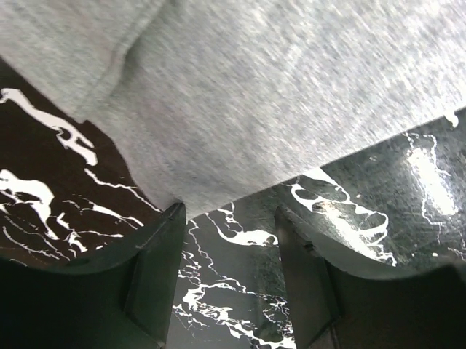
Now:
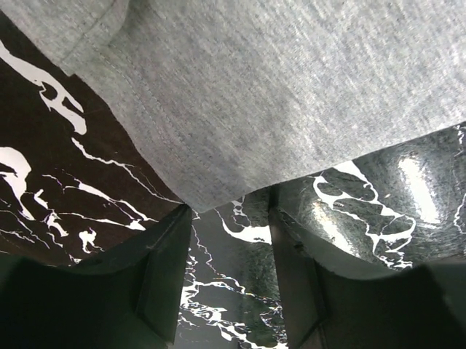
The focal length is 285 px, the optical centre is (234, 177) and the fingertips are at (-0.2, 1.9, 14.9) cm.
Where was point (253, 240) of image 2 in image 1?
[247, 243]
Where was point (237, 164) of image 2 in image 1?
[217, 181]
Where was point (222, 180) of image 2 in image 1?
[206, 195]
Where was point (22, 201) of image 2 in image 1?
[47, 224]
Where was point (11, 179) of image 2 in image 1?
[37, 206]
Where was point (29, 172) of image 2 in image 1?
[52, 199]
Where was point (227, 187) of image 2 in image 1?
[210, 200]
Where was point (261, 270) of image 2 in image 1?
[258, 270]
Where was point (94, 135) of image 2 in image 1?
[103, 165]
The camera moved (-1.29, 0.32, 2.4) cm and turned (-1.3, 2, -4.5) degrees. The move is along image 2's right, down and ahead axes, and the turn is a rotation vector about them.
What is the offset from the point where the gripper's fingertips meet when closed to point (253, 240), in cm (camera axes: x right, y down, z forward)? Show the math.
Same point in image 1: (247, 243)
Lens distortion: small
Corrected for the turn = (247, 243) rotated by (1.3, -2, 4.5) degrees = (232, 237)
Parallax in x = 232 - 253 = -21 px
Pixels from centre = 232 - 234 = -2 px
Depth = (focal length * move right - pixels from centre * move ahead) / parallax = (285 * (-1.29) - (-2) * 2.4) / (-21) = (-367.65 - (-4.8)) / (-21) = -362.85 / (-21) = 17.3 cm
Right of the camera = (x - centre x) * depth / focal length = (253 - 234) * 17.3 / 285 = 1.2 cm
Down from the camera = (y - centre y) * depth / focal length = (240 - 177) * 17.3 / 285 = 3.8 cm
From the fingertips = (right, down, depth) - fingertips = (1.2, 3.8, 17.3) - (-0.2, 1.9, 14.9) = (1.4, 1.9, 2.4) cm
Between the fingers? no
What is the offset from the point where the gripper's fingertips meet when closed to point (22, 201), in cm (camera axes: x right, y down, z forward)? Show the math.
Same point in image 1: (47, 224)
Lens distortion: small
Corrected for the turn = (47, 224) rotated by (1.3, -2, 4.5) degrees = (30, 203)
Parallax in x = 30 - 22 = 8 px, too small to triangulate
Depth by eye ~ 15.4 cm
Right of the camera = (x - centre x) * depth / focal length = (22 - 234) * 15.4 / 285 = -11.5 cm
Down from the camera = (y - centre y) * depth / focal length = (201 - 177) * 15.4 / 285 = 1.3 cm
From the fingertips = (right, down, depth) - fingertips = (-11.5, 1.3, 15.4) - (-0.2, 1.9, 14.9) = (-11.3, -0.6, 0.5) cm
Between the fingers? no
